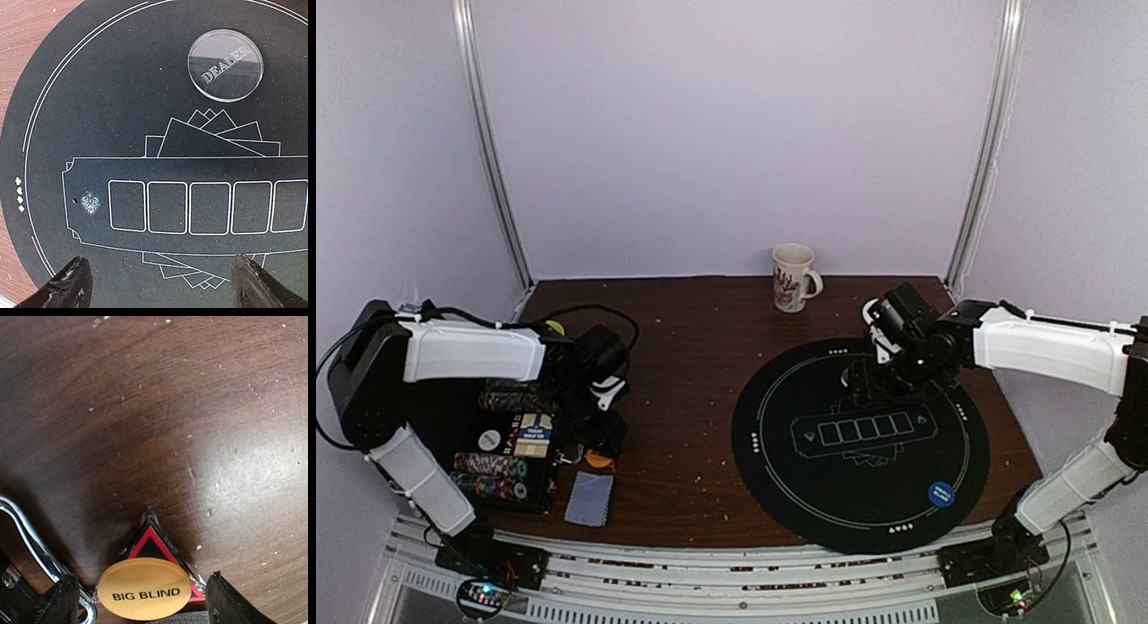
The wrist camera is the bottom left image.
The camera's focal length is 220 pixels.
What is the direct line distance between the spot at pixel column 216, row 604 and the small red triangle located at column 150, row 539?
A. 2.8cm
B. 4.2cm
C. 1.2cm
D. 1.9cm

B.

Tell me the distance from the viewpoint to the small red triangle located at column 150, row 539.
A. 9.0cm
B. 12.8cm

A.

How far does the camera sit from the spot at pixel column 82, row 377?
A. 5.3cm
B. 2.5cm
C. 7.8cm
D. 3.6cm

C.

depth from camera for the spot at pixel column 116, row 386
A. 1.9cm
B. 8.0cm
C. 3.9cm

B.

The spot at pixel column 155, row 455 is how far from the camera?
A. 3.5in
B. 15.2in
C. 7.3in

A.

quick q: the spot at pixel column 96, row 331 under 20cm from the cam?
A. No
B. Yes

B.

